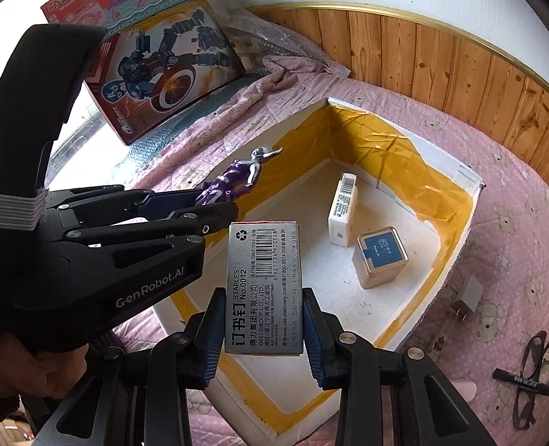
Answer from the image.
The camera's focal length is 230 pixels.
Would you say the spot at pixel 239,324 or the spot at pixel 349,364 is farther from the camera?

For the spot at pixel 239,324 versus the spot at pixel 349,364, the deeper object is the spot at pixel 239,324.

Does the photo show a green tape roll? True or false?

false

Work out how far the white carton near 343,215 is from the camera's viewpoint.

The white carton near 343,215 is at a depth of 24.9 cm.

whats closer to the camera the spot at pixel 137,54 or the spot at pixel 233,299

When the spot at pixel 137,54 and the spot at pixel 233,299 are compared by distance to the camera, the closer is the spot at pixel 233,299.

